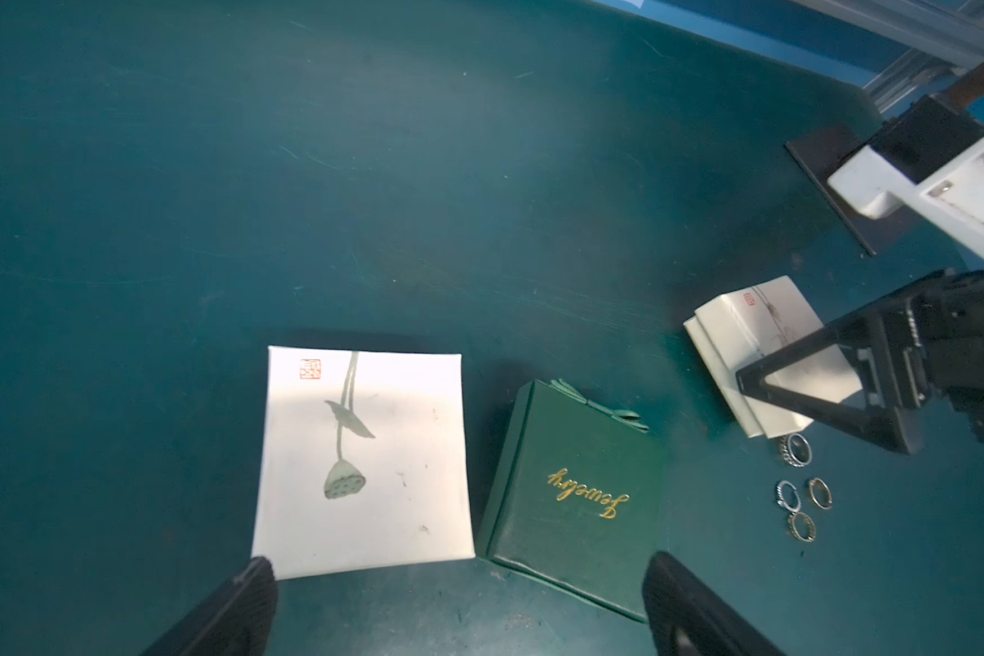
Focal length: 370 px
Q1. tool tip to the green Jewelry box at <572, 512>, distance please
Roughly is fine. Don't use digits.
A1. ninety-eight millimetres

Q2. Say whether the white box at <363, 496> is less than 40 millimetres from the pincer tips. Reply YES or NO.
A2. NO

